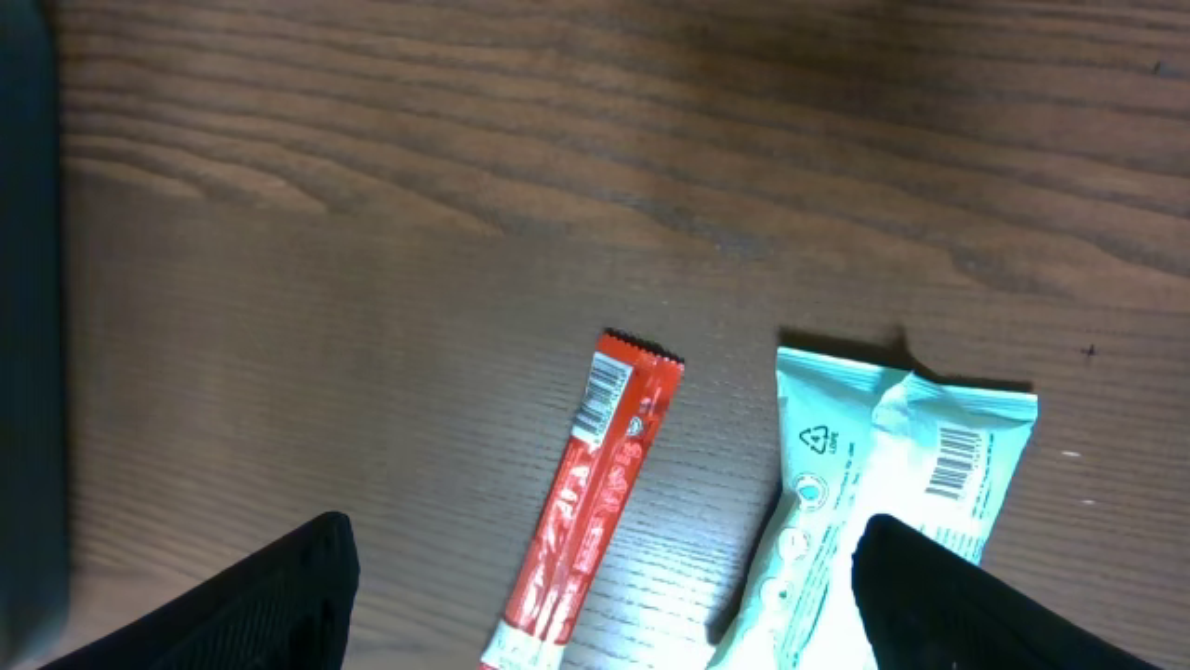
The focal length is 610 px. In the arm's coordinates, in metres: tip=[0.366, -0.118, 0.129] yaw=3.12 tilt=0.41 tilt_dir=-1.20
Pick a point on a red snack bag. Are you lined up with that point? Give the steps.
Red snack bag: pixel (634, 378)
Where the gripper would land: (655, 399)
Gap right in the image ≈ -0.008 m
Gap up in the image ≈ 0.008 m
Image right, in the arm's axes = (cos(yaw), sin(yaw)) = (cos(3.12), sin(3.12)) = (-1.000, 0.022)
Image up, in the arm's axes = (-sin(yaw), cos(yaw)) = (-0.022, -1.000)
Move = gap right × image right + gap up × image up = -0.008 × (-1.000, 0.022) + 0.008 × (-0.022, -1.000) = (0.008, -0.008) m
Goal = tip + move = (0.366, -0.118) + (0.008, -0.008) = (0.374, -0.126) m
Distance to move = √(0.008² + (-0.008)²) = 0.011 m
Lined up (within 0.02 m)? 0.011 < 0.02, so yes
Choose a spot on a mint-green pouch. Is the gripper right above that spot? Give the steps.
Mint-green pouch: pixel (902, 445)
Where the gripper would land: (655, 399)
Gap right in the image ≈ 0.081 m
Gap up in the image ≈ -0.008 m
Image right, in the arm's axes = (cos(yaw), sin(yaw)) = (cos(3.12), sin(3.12)) = (-1.000, 0.022)
Image up, in the arm's axes = (-sin(yaw), cos(yaw)) = (-0.022, -1.000)
Move = gap right × image right + gap up × image up = 0.081 × (-1.000, 0.022) + (-0.008) × (-0.022, -1.000) = (-0.081, 0.010) m
Goal = tip + move = (0.366, -0.118) + (-0.081, 0.010) = (0.285, -0.108) m
Distance to move = √((-0.081)² + 0.010²) = 0.082 m
Lined up (within 0.02 m)? 0.082 ≥ 0.02, so no
